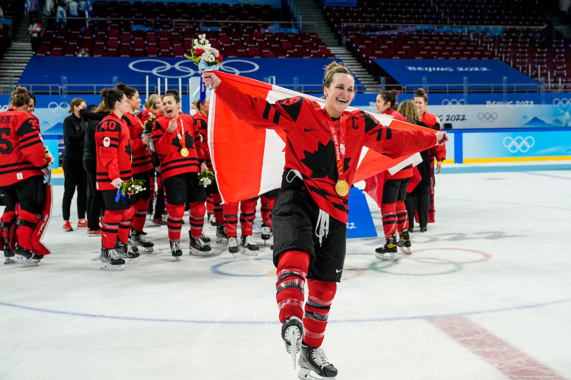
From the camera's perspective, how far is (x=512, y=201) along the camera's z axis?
9.30 m

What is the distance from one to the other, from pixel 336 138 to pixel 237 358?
1214 mm

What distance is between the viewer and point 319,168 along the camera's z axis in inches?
108

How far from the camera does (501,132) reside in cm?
1498

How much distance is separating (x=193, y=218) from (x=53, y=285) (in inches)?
59.5

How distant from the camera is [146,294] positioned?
438cm

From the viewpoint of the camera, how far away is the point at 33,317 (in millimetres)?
3791

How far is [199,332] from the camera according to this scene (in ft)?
11.3

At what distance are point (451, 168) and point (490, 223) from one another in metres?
7.19

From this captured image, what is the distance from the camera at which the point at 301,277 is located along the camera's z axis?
99.6 inches

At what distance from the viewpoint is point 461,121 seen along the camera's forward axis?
16188 millimetres

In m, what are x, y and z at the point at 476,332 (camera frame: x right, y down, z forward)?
(1.08, 0.81, 3.37)

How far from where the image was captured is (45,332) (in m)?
3.48

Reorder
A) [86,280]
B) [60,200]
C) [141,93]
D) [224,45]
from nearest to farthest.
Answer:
[86,280] < [60,200] < [141,93] < [224,45]

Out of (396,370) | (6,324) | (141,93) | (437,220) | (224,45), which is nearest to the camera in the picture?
(396,370)

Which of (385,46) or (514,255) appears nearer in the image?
(514,255)

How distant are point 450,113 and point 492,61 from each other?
245 inches

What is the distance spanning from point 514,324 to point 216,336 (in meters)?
1.75

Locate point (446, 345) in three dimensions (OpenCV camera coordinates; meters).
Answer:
(0.85, 0.83, 3.15)

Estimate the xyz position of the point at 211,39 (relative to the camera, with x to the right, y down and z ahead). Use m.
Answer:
(-2.48, -5.03, 19.84)

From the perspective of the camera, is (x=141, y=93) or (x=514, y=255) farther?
(x=141, y=93)

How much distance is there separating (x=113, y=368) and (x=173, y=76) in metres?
15.3

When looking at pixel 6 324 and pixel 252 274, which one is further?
pixel 252 274
